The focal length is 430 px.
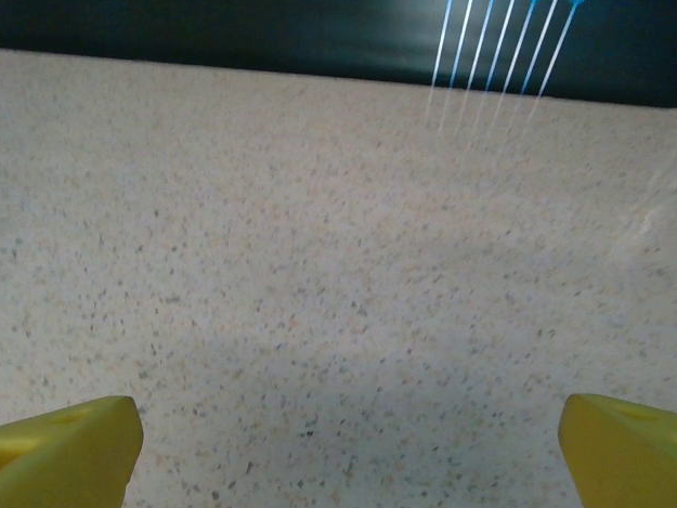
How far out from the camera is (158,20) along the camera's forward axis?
428mm

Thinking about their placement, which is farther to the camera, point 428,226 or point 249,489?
point 428,226

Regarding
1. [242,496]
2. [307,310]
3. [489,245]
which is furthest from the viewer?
[489,245]

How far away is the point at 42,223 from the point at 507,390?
0.933ft

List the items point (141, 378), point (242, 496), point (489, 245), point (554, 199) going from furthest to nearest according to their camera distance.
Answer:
point (554, 199) > point (489, 245) > point (141, 378) > point (242, 496)

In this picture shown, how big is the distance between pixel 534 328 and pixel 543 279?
0.126 feet

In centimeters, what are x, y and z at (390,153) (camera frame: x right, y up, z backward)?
(4.1, 7.9, -33.3)

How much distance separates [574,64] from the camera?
413 millimetres

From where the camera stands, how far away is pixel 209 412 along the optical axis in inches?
7.32

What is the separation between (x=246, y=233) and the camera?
0.869 ft

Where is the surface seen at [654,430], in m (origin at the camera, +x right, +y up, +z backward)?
(0.054, -0.030, -0.070)

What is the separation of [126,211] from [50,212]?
47mm

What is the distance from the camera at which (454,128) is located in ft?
1.200

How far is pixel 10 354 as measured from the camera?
201 millimetres

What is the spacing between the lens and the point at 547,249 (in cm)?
26.6

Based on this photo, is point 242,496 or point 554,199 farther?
point 554,199

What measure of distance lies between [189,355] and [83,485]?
133 mm

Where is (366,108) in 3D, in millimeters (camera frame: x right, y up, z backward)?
(25, 130, -382)

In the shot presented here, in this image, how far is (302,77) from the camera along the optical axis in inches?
16.53

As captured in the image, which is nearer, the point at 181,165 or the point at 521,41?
the point at 181,165

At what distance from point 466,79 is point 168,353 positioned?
388 millimetres

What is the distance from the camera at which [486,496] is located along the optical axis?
0.545 feet

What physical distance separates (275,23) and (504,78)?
23.6 cm
